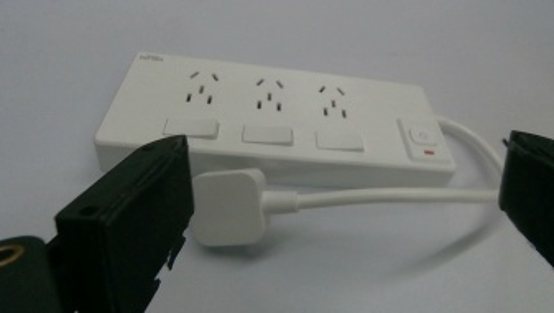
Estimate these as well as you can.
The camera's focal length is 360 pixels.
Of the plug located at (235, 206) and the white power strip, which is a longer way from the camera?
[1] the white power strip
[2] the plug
[1]
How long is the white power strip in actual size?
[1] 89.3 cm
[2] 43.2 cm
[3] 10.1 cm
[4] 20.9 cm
[4]
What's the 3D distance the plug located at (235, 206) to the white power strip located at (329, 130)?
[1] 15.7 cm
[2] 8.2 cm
[2]
